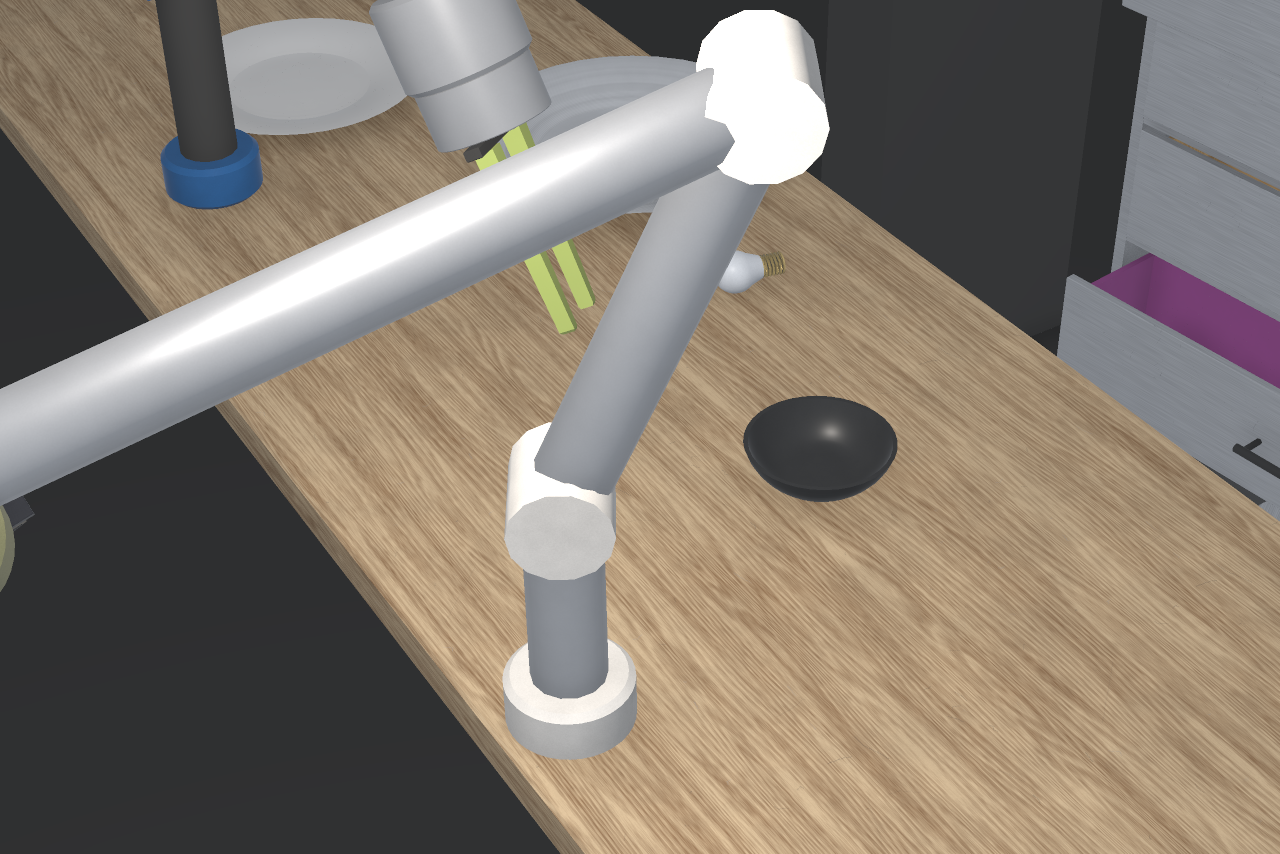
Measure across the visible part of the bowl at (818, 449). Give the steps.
Real span ≈ 9.6 cm
Edge pixels: (744, 449), (897, 449)
Span in the image = 897 - 744 = 153 px
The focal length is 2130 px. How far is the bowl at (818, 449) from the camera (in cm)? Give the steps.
Distance from the camera = focal length × real span / span in the image = 2130 × 9.6 / 153 = 133.6 cm
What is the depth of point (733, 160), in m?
0.941
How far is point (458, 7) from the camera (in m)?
1.100
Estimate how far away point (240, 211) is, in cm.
162.7
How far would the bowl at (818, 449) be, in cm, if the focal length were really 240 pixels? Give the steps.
Distance from the camera = focal length × real span / span in the image = 240 × 9.6 / 153 = 15.1 cm
